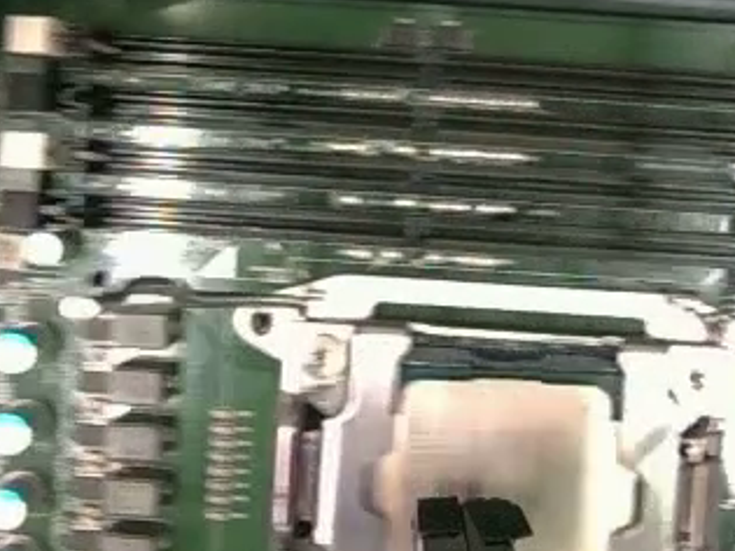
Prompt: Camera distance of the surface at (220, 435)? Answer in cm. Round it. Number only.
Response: 18

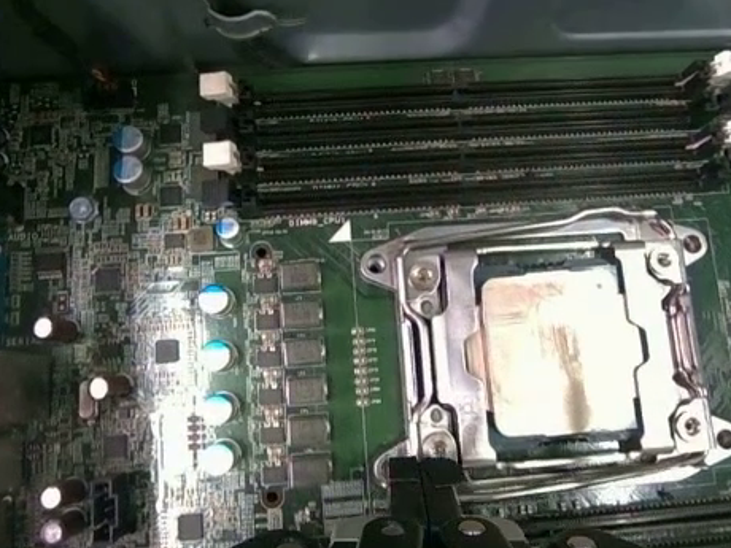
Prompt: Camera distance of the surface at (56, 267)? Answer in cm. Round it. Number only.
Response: 18

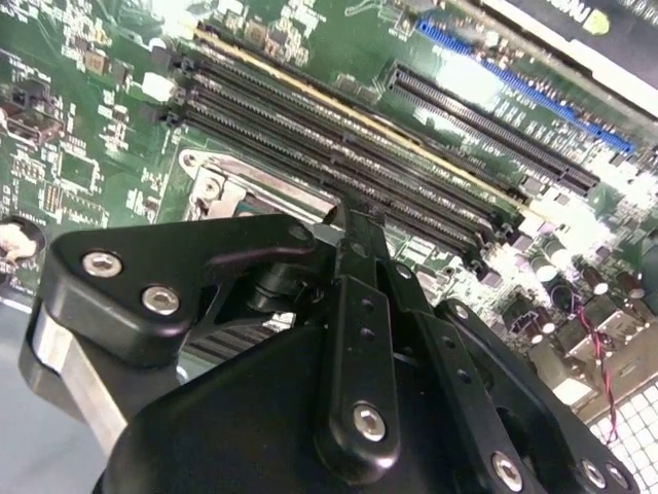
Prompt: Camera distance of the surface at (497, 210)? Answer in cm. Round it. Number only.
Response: 17

